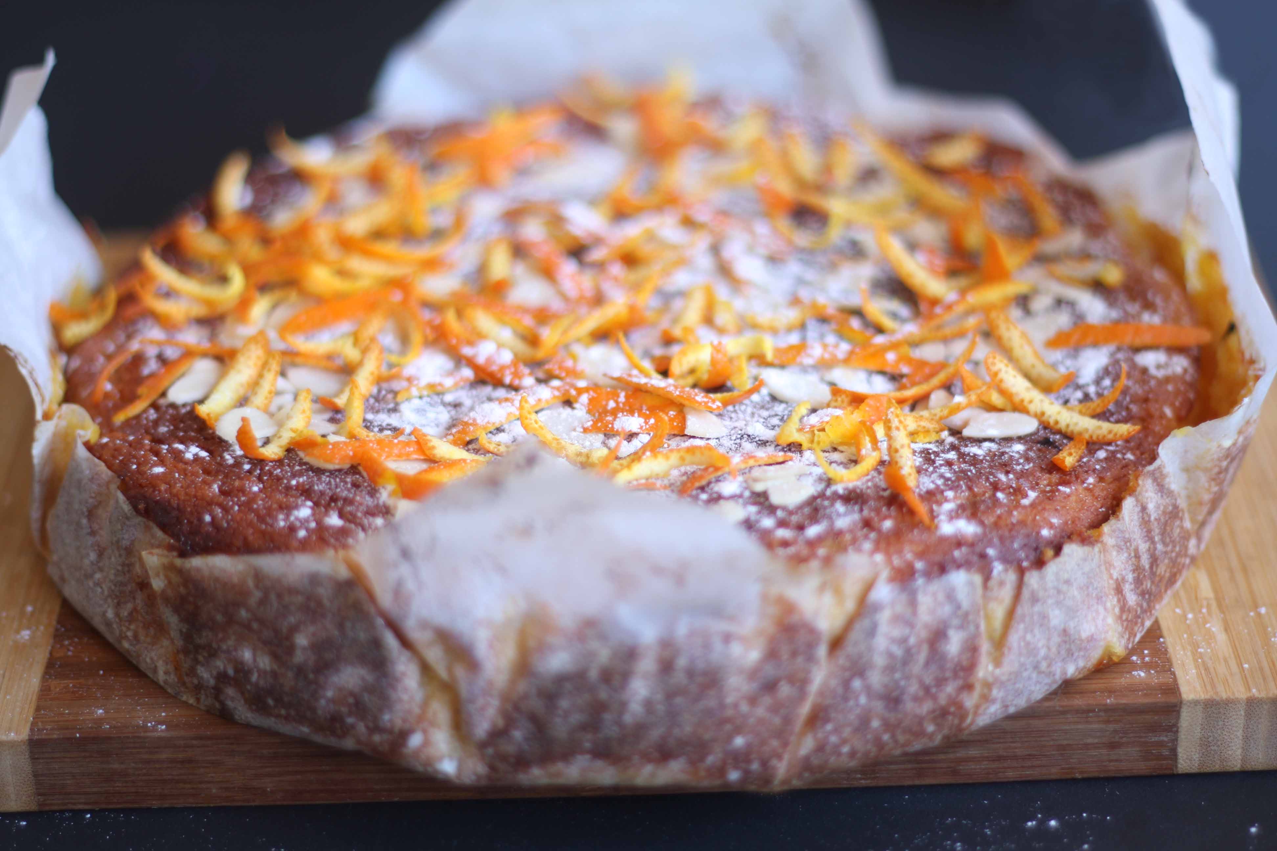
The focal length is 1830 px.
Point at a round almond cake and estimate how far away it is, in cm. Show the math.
Position in the image: (626, 443)
Endpoints: (45, 461), (1234, 461)
Size in pixels = 1234 − 45 = 1189 px
Actual size ≈ 22.5 cm
Depth = focal length × actual size / size in pixels = 1830 × 22.5 / 1189 = 34.6 cm
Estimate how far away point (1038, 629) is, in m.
0.322
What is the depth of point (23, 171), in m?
0.382
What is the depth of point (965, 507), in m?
0.328
